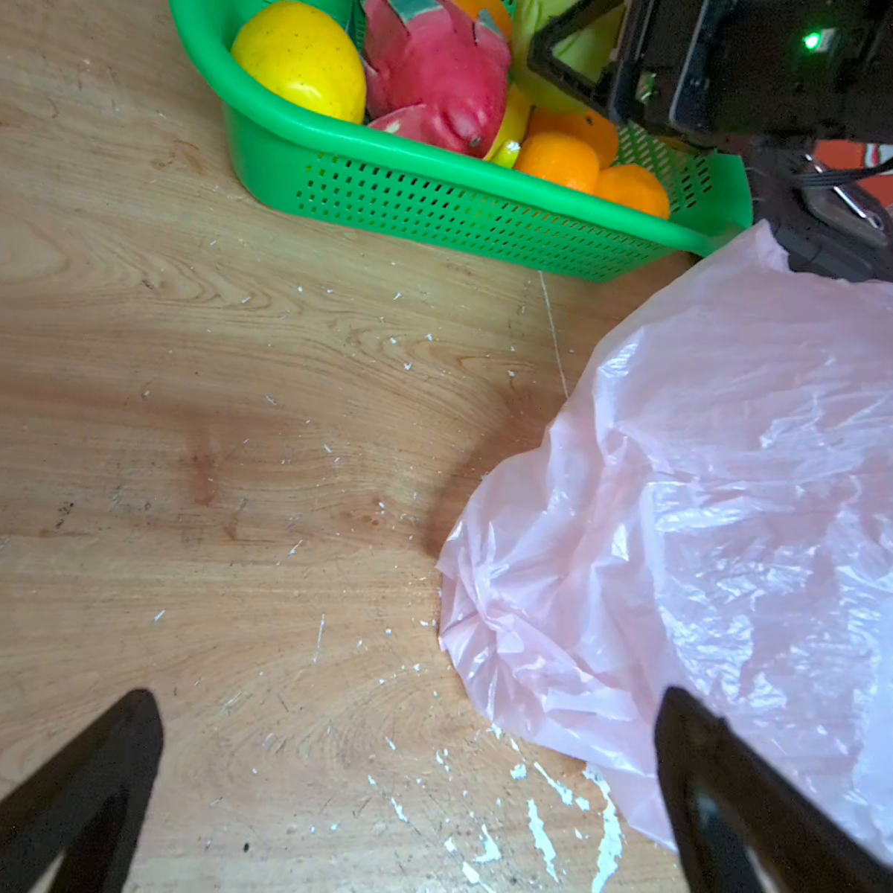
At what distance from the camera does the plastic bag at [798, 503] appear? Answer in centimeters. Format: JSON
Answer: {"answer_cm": 20.3}
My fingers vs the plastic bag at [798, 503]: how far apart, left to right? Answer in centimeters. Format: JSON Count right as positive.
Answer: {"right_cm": 16.2}
